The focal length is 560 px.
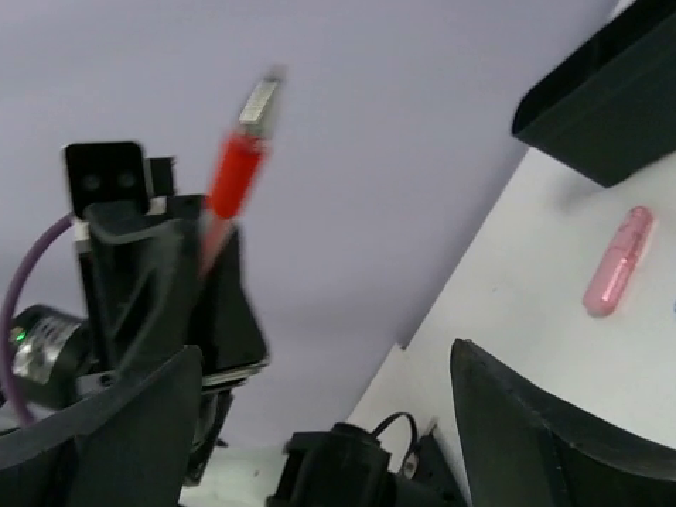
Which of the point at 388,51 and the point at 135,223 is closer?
the point at 135,223

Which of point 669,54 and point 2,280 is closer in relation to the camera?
point 669,54

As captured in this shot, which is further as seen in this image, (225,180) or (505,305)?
(505,305)

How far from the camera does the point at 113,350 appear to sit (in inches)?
8.99

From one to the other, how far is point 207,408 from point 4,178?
0.459 metres

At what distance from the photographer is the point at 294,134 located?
2.102 ft

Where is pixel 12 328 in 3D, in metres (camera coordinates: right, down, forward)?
(-0.179, 0.041, 0.305)

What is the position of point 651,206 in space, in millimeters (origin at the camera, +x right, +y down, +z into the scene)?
(235, -35, 416)

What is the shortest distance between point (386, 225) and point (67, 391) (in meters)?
0.447

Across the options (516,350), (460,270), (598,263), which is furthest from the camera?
(460,270)

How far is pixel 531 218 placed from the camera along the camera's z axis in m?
0.571

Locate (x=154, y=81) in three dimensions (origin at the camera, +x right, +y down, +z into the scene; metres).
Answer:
(-0.195, -0.183, 0.606)

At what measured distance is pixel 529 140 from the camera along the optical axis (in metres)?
0.457

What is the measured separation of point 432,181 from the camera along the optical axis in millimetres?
672

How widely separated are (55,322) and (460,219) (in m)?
0.494

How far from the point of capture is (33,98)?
0.593 metres

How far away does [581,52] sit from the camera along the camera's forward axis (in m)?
0.428

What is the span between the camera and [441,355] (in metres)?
0.599

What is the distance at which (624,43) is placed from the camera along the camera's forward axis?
1.313 ft

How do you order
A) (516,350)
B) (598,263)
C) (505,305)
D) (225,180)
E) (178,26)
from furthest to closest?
(178,26) → (505,305) → (516,350) → (598,263) → (225,180)

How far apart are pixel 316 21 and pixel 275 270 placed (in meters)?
0.282

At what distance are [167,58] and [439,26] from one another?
0.296 m

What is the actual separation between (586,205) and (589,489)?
0.478 metres
